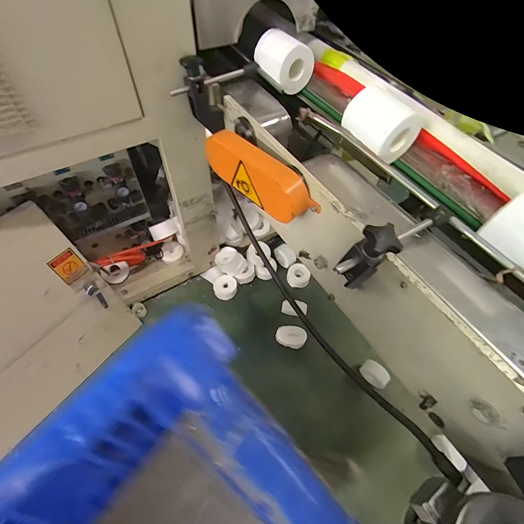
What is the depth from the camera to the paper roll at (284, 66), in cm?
69.8
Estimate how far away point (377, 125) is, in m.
0.520
